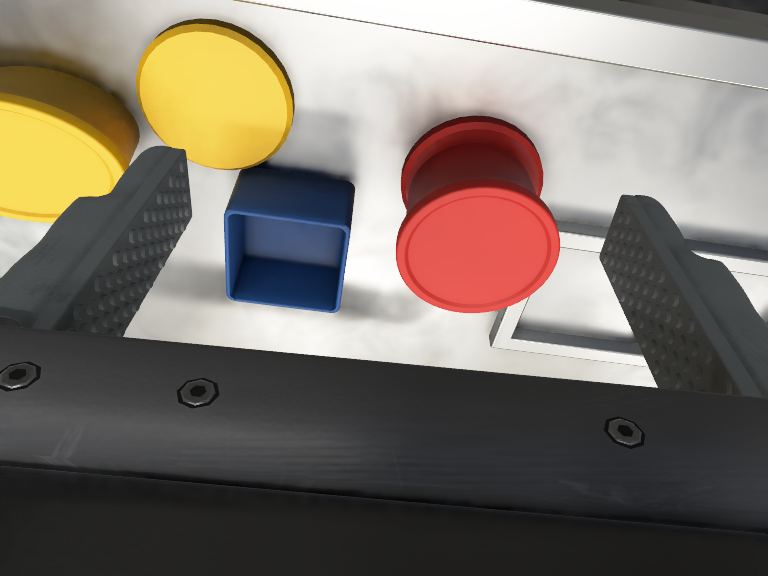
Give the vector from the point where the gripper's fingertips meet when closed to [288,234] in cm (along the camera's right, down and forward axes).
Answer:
(-7.1, -1.5, 26.2)

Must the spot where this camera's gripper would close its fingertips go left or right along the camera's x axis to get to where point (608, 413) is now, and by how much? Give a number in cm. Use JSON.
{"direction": "right", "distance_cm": 2.3}

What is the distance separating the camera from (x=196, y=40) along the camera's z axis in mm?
329

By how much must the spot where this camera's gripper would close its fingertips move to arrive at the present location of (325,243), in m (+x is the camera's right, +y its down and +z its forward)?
(-0.045, -0.009, 0.266)

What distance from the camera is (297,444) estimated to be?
67 mm

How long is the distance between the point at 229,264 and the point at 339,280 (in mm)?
70

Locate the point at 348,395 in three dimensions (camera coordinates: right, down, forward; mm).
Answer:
(-4, 13, 73)

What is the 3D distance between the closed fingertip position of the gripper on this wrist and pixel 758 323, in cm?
8.6

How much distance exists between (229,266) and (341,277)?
7.1cm

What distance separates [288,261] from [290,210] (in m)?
0.080

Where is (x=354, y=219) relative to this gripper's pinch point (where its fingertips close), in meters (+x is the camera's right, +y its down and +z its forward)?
(-0.025, -0.025, 0.258)

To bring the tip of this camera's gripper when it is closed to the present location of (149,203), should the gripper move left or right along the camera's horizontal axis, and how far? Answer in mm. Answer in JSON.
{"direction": "left", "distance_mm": 56}

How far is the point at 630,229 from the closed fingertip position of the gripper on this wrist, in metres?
0.057

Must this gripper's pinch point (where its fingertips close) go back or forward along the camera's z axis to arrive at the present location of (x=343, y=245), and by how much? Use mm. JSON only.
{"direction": "forward", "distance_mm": 231}

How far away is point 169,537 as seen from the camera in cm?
5.6

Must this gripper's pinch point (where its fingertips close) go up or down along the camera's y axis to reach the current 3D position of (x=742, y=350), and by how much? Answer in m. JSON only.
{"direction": "down", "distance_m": 0.033}

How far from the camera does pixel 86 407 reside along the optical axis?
68 millimetres

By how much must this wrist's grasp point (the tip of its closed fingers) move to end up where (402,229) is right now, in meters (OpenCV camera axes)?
(0.006, -0.010, 0.176)

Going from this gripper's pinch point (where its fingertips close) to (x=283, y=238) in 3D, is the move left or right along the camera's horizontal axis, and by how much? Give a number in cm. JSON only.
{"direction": "left", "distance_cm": 7.4}

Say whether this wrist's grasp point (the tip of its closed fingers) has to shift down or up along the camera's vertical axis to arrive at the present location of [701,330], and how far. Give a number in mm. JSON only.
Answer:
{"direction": "down", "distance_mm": 30}
